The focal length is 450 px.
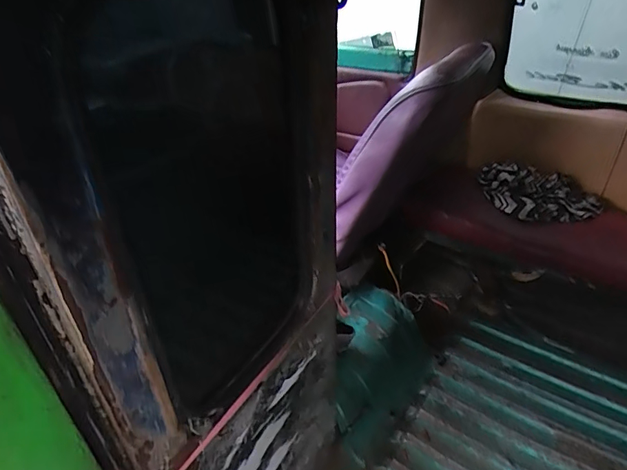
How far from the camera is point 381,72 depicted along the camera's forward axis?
132.4 cm

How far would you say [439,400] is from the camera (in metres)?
1.040

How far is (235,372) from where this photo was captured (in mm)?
546

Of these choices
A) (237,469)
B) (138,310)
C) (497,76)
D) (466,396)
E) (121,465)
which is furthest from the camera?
(497,76)

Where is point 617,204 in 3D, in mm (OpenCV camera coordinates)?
(781, -79, 1151)

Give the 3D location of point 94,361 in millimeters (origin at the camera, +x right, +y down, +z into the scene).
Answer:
(-169, 98, 345)

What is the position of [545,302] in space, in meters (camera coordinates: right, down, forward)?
(0.555, 0.161, 1.069)

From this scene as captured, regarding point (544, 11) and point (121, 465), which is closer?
point (121, 465)

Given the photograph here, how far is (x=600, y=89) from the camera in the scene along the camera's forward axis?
108.7cm

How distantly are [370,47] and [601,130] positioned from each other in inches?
25.42

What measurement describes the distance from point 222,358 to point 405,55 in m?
1.102

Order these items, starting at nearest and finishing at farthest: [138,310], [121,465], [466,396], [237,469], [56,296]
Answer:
[56,296] < [138,310] < [121,465] < [237,469] < [466,396]

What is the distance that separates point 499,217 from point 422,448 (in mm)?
570

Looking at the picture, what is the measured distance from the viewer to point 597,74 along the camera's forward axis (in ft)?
3.578

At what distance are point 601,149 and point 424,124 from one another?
0.549m

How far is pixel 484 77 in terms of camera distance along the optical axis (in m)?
1.079

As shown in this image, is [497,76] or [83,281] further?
[497,76]

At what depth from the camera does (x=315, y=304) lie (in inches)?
25.63

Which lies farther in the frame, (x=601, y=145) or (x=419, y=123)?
(x=601, y=145)

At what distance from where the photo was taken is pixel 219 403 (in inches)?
21.21

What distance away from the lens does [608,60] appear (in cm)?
106.5

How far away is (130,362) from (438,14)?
118.7 cm

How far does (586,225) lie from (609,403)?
40.7 centimetres
